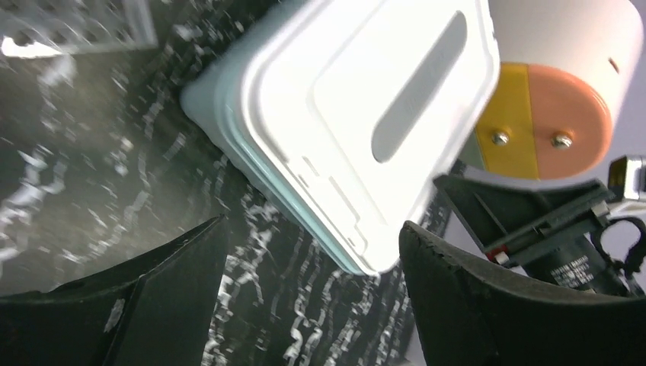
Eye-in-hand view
i need the depth for point (450, 99)
=> 30.8cm
What's the distance between the grey perforated tube rack at (75, 27) and point (155, 286)?
=> 24.6cm
I need to know: is point (572, 268) over 10cm from the camera? True or false?
=> true
